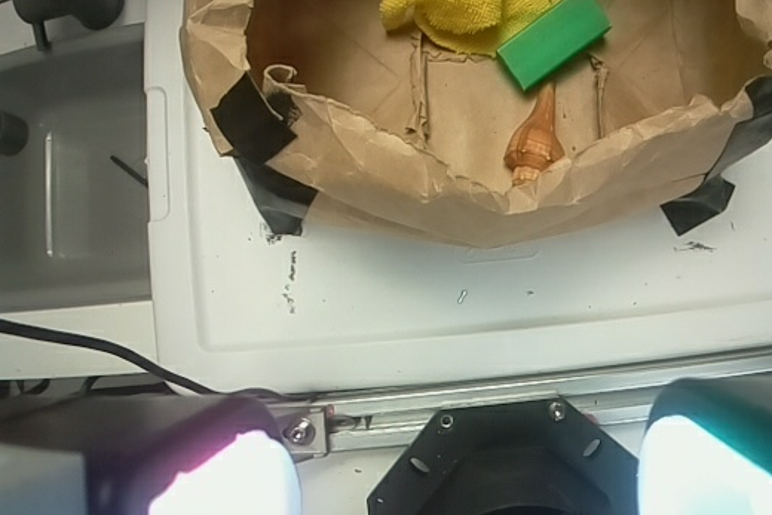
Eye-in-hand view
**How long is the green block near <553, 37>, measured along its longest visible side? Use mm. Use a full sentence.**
End to end, the green block near <553, 37> spans about 62 mm.

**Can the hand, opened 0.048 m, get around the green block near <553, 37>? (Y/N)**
Y

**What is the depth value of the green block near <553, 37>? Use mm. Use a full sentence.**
Relative to the camera, the green block near <553, 37> sits at a depth of 274 mm.

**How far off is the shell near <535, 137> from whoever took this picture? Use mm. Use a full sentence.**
The shell near <535, 137> is at a depth of 265 mm.

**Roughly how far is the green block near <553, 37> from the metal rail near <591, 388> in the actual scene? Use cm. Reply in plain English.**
Straight-line distance, the green block near <553, 37> to the metal rail near <591, 388>: 20.0 cm.

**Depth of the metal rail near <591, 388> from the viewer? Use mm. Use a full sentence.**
The range from the camera to the metal rail near <591, 388> is 275 mm.

